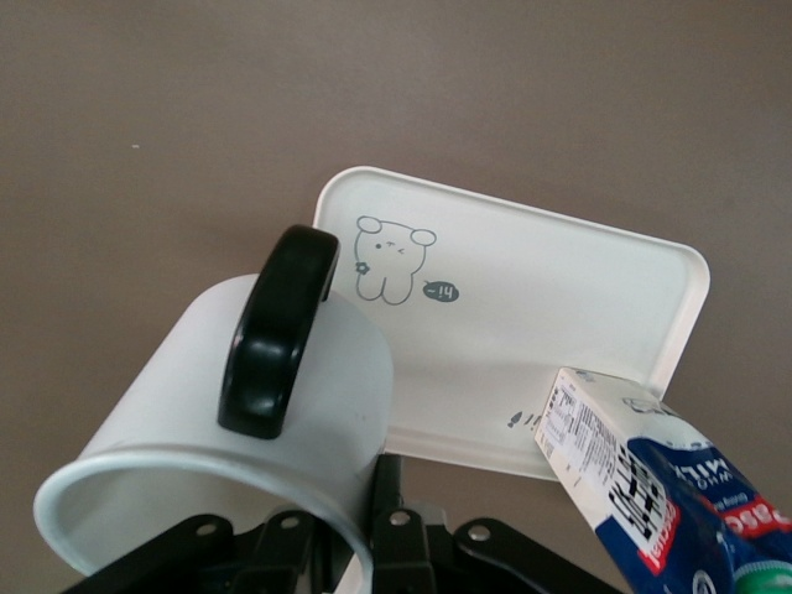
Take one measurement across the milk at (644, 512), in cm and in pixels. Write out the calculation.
Actual size ≈ 9.2 cm
Opposite edges: (608, 551), (711, 444)
Apparent size = sqrt((711 - 608)^2 + (551 - 444)^2) = 149 px
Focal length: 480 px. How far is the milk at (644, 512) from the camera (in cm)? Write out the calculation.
Distance = focal length * actual size / apparent size = 480 * 9.2 / 149 = 29.6 cm
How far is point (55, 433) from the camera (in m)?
0.39
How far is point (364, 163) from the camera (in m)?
0.34
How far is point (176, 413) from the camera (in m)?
0.12
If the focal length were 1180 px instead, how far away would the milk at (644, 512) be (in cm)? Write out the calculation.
Distance = focal length * actual size / apparent size = 1180 * 9.2 / 149 = 72.9 cm
